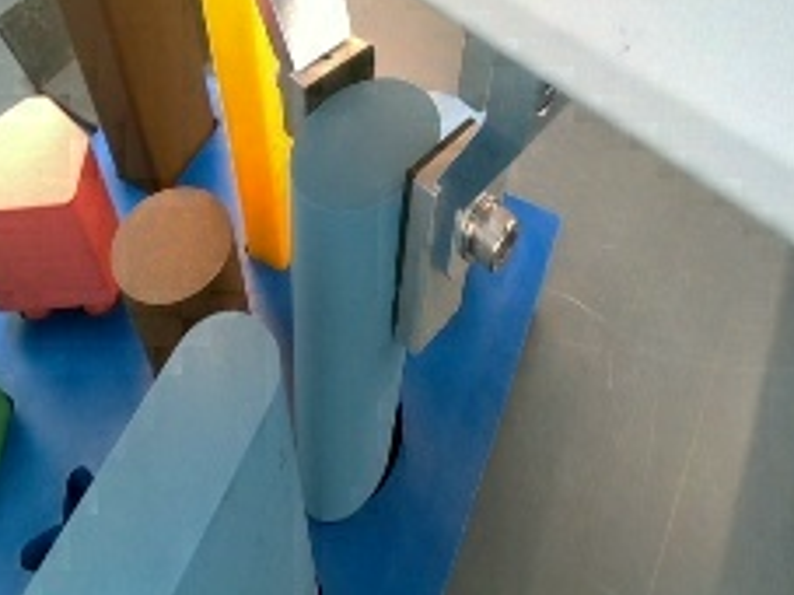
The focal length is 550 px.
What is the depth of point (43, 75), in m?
0.381
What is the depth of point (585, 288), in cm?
29.3
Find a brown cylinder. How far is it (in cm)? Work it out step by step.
Position in the image: (176, 264)
Edges: (123, 296), (237, 251)
Span in pixels = √((237 − 123)² + (296 − 251)²) = 123 px
Physical span ≈ 3.7 cm
Depth = focal length × physical span / span in pixels = 550 × 3.7 / 123 = 16.5 cm
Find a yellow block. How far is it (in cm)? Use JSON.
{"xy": [246, 61], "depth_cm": 17.9}
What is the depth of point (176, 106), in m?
0.253
